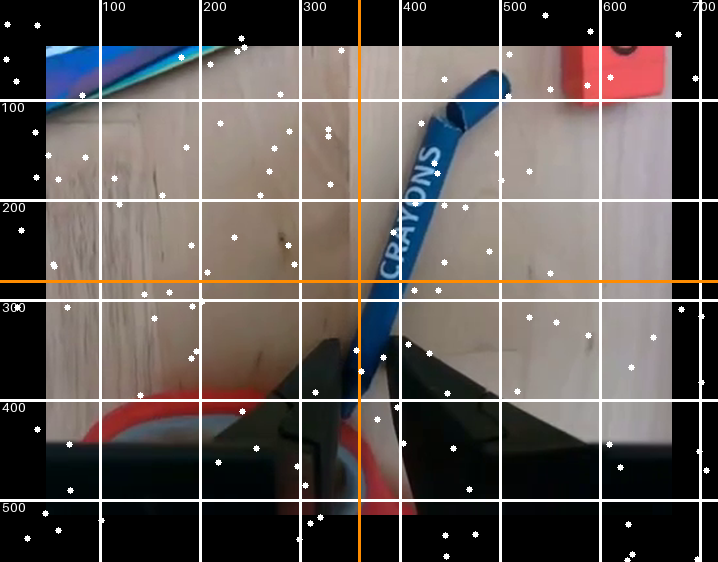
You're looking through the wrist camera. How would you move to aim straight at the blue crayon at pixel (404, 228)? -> right by 0.7 centimetres / up by 3.6 centimetres
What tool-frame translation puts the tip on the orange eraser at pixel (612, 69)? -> right by 4.9 centimetres / up by 6.6 centimetres / back by 0.1 centimetres
